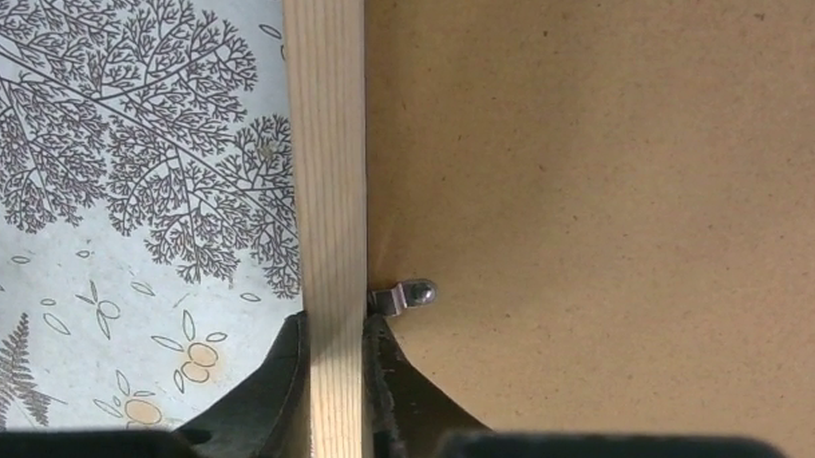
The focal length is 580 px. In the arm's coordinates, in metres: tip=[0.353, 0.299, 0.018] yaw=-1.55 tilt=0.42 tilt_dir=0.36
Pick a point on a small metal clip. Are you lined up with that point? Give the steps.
Small metal clip: pixel (412, 295)
Spot straight below the gripper: (345, 302)
Error right in the picture ≈ 0.019 m
Error up in the picture ≈ 0.008 m
Picture right, in the arm's axes = (cos(yaw), sin(yaw)) = (cos(-1.55), sin(-1.55)) = (0.021, -1.000)
Picture up, in the arm's axes = (-sin(yaw), cos(yaw)) = (1.000, 0.021)
Move = error right * picture right + error up * picture up = 0.019 * (0.021, -1.000) + 0.008 * (1.000, 0.021) = (0.008, -0.019) m
New position = tip + move = (0.353, 0.299) + (0.008, -0.019) = (0.361, 0.280) m
Distance to move = sqrt(0.008^2 + (-0.019)^2) = 0.021 m
Lined up (within 0.02 m)? 0.021 >= 0.02, so no
